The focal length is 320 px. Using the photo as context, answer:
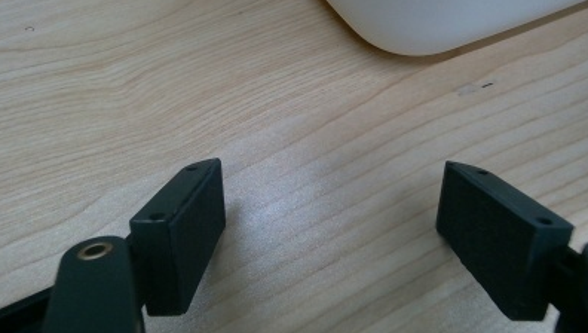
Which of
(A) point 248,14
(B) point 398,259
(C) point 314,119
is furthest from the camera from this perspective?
(A) point 248,14

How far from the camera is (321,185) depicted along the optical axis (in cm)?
11.4

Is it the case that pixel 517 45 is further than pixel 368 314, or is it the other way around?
pixel 517 45

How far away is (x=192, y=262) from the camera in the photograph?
0.238 feet

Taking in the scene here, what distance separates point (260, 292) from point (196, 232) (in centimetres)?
3.4

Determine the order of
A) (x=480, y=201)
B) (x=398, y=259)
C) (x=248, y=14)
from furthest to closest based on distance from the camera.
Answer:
(x=248, y=14) > (x=398, y=259) > (x=480, y=201)

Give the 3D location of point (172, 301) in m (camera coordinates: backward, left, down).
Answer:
(-0.067, 0.025, 0.028)

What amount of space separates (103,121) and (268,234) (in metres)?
0.080

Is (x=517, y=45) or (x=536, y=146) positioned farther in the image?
(x=517, y=45)

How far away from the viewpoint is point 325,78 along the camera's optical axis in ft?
0.447

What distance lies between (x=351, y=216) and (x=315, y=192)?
1.5 centimetres

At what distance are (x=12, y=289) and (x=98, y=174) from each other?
0.041m

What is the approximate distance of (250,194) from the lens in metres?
0.112

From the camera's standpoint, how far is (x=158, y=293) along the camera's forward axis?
0.067 m

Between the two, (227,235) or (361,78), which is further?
(361,78)

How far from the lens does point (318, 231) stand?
0.348 ft

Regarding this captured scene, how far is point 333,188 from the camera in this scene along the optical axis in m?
0.113

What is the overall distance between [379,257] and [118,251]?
73 millimetres

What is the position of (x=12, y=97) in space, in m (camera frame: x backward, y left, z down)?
(-0.132, 0.114, -0.028)

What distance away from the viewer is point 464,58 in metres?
0.141

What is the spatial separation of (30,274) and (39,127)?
5.7 centimetres

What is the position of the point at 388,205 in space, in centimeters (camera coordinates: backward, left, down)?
(-11.0, -3.2, 1.3)

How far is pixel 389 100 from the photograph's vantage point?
131 millimetres
